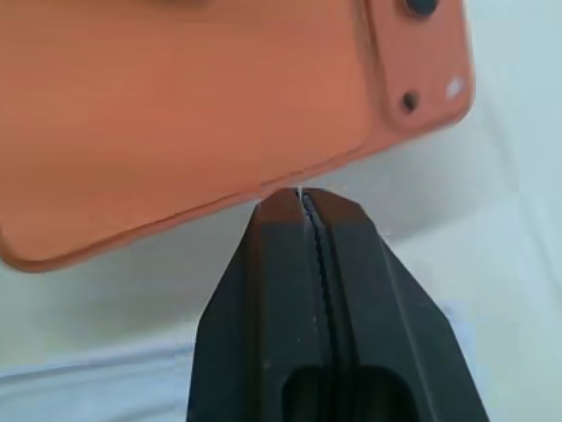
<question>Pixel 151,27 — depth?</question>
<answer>Looking through the camera, pixel 151,27 is about 126 mm away.</answer>
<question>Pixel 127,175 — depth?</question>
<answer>Looking through the camera, pixel 127,175 is about 127 mm away.</answer>
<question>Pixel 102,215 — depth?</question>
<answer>Looking through the camera, pixel 102,215 is about 126 mm away.</answer>
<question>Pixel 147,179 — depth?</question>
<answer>Looking through the camera, pixel 147,179 is about 130 mm away.</answer>
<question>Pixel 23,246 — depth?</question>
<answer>Looking through the camera, pixel 23,246 is about 119 mm away.</answer>
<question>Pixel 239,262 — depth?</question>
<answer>Looking through the camera, pixel 239,262 is about 75 mm away.</answer>
